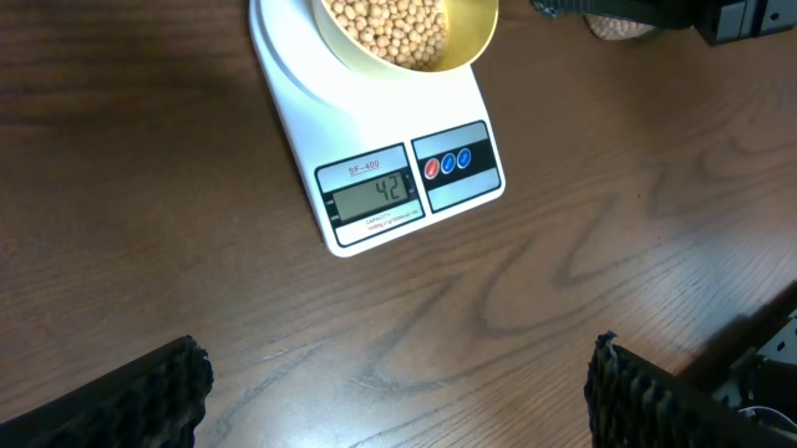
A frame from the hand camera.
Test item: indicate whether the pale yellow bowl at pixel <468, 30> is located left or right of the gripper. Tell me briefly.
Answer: Right, judging by the image.
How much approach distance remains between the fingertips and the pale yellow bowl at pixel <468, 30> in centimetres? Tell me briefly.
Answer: About 22.4cm along the axis.
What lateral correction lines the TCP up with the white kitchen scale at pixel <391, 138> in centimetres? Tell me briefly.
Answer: Close to 0.7cm to the left.
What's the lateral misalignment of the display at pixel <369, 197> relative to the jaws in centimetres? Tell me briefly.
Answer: Around 2.2cm to the left.
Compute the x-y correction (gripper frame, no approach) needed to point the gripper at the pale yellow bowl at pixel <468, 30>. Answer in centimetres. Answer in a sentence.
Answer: You'd move 4.4cm to the right and 7.0cm up.
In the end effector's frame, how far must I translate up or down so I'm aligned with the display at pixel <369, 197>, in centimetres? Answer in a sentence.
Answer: Shift 3.3cm down.
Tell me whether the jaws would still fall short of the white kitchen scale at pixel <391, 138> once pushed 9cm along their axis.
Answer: yes
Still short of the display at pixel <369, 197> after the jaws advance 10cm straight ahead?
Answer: yes
